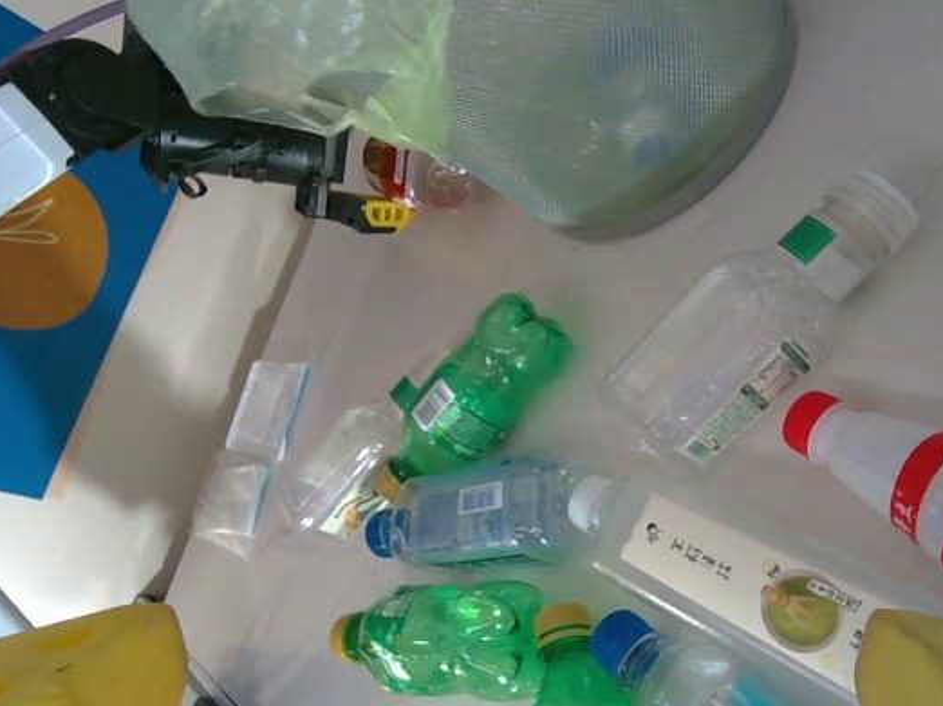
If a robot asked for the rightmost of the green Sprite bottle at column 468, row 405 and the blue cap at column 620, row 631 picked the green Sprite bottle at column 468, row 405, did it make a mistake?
yes
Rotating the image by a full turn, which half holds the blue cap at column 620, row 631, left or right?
right
